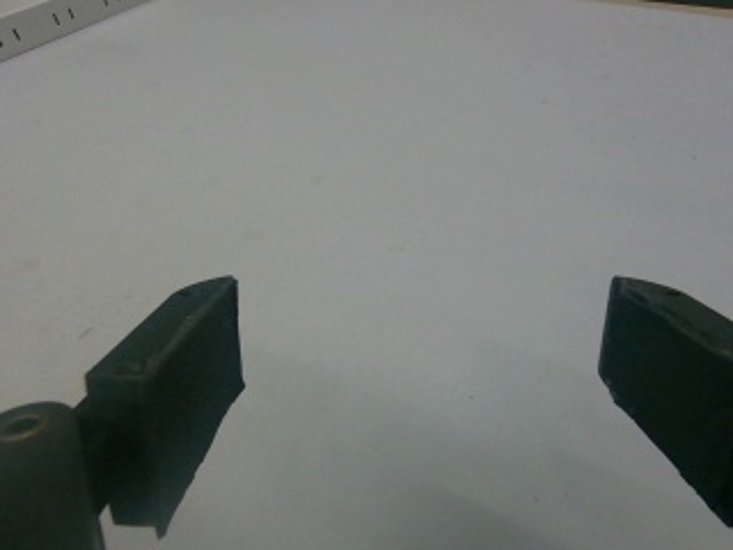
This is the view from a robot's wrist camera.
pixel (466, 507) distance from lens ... 126 mm
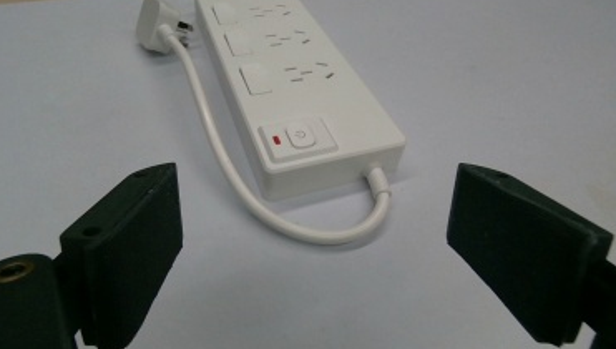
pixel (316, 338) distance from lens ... 157 mm
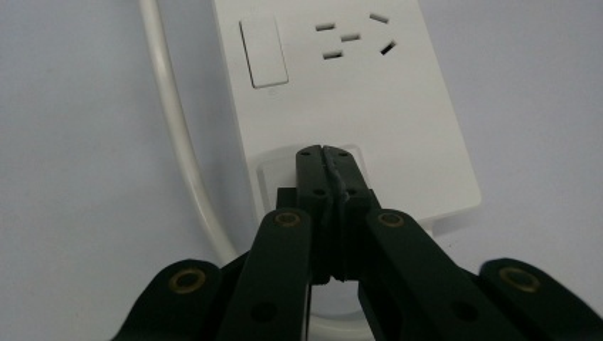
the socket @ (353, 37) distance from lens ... 124 mm
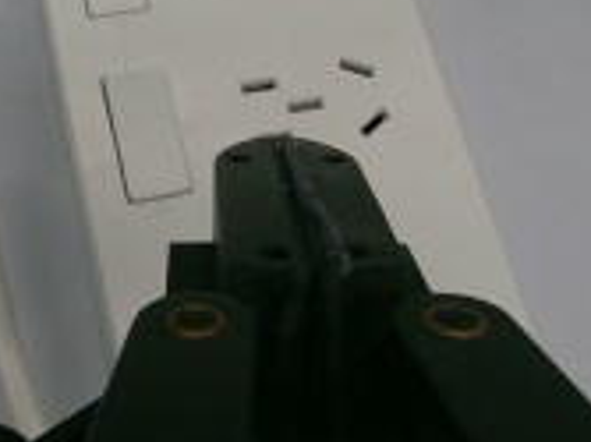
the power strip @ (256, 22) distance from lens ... 173 mm
